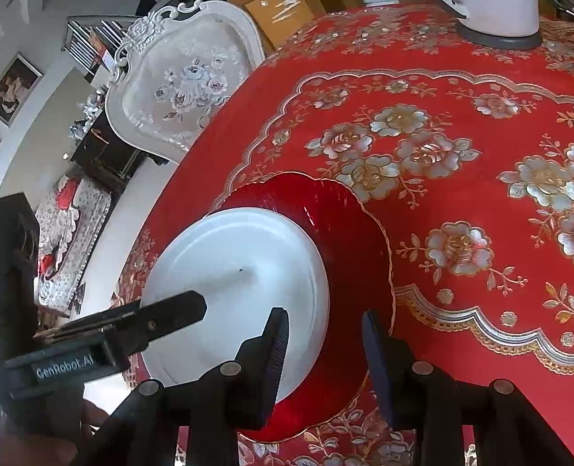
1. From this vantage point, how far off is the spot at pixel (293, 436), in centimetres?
About 13.1 centimetres
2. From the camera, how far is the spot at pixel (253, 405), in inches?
About 2.7 inches
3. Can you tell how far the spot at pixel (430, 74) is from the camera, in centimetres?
About 26.0 centimetres
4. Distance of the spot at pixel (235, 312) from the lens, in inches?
About 7.7 inches
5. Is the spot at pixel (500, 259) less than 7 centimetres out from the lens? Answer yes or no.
No
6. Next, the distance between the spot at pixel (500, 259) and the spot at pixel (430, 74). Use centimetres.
About 23.7 centimetres
